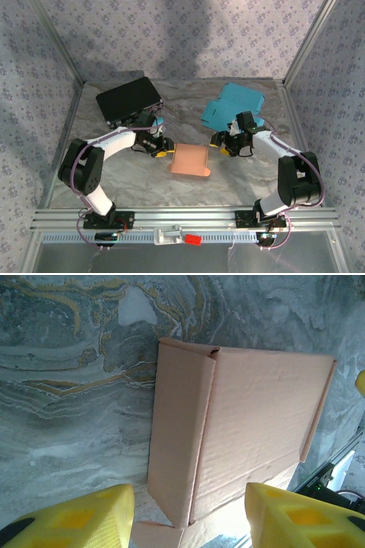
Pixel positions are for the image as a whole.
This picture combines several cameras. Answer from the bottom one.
Compared with the fingertips, the box at <240, 429> sits off to the side by 29mm right.
The forward distance from the fingertips along the gripper's axis to the box at <240, 429> is 42mm.
